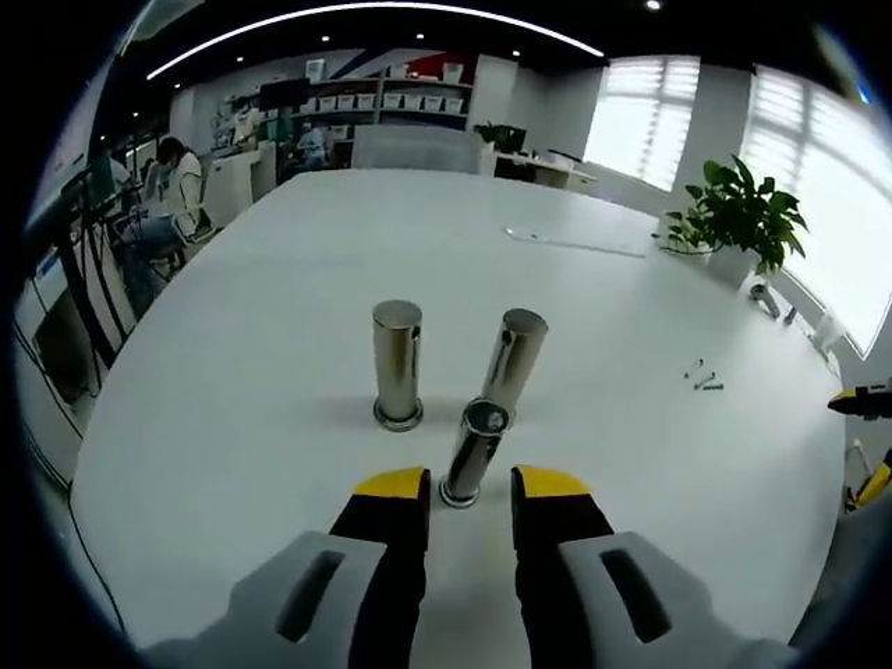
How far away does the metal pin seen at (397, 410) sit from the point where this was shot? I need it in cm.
14.1 centimeters

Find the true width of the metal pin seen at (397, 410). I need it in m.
0.019 meters

